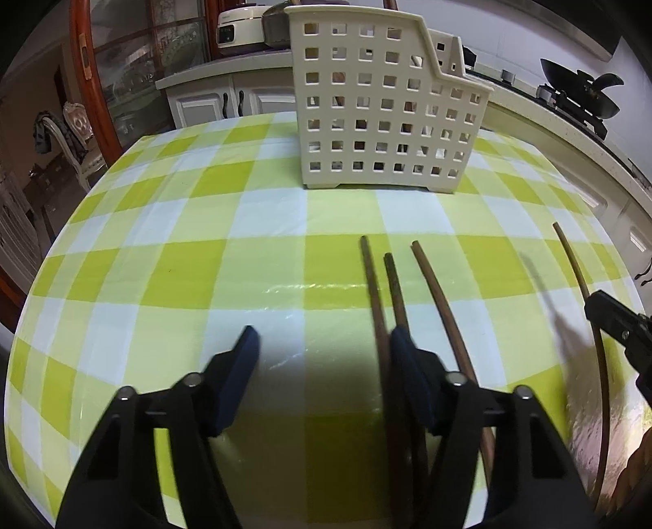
The spot at pixel 296,408 sits 4 inches from the camera.
Relative to the camera, the spot at pixel 479,112 is deeper than the spot at pixel 313,464 by 2 inches.
The Euclidean distance from the spot at pixel 296,408 to the spot at pixel 479,112 measures 9 inches.
